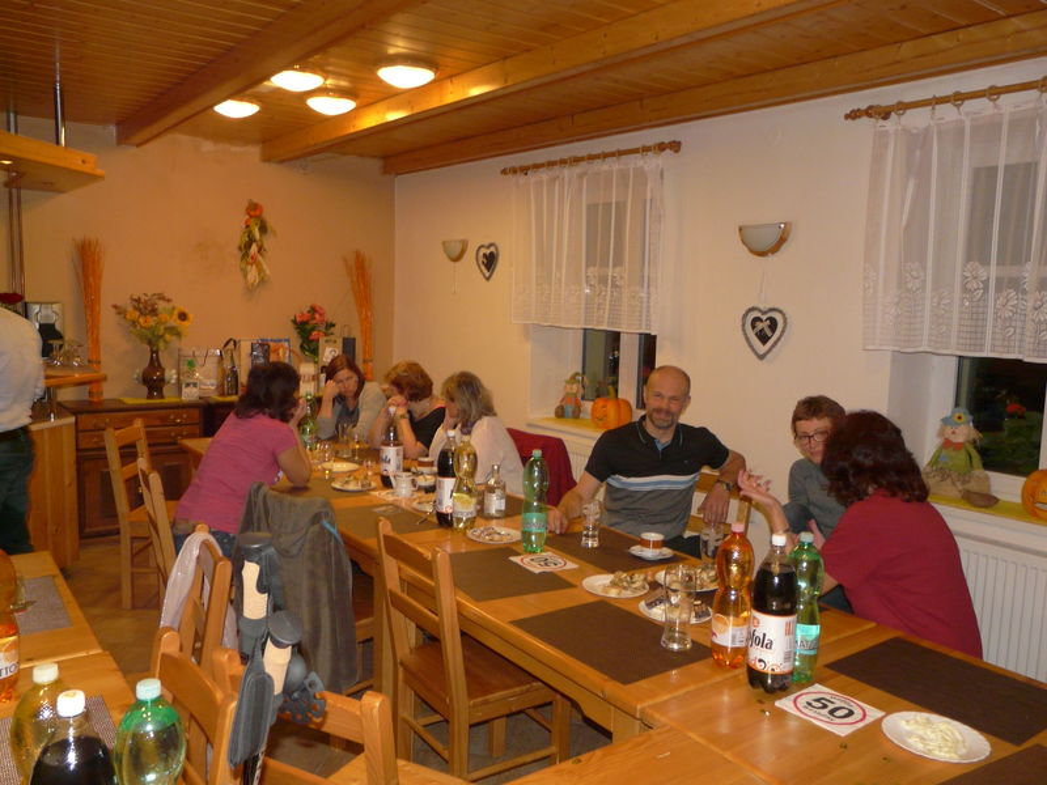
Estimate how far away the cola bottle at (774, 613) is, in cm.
184.4
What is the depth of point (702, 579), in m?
2.49
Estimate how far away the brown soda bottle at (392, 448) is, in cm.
365.9
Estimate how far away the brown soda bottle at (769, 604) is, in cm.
184.4
